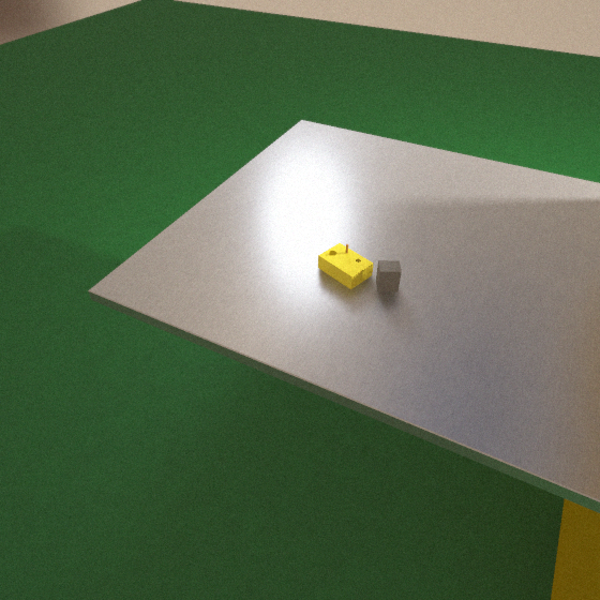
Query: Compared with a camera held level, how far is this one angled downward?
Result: around 43 degrees
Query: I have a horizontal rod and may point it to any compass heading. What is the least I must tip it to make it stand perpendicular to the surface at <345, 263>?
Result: around 90 degrees
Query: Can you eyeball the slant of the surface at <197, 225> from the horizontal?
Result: around 0 degrees
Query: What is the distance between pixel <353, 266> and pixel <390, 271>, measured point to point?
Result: around 0.085 m
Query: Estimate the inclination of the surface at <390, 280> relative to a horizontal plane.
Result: around 90 degrees
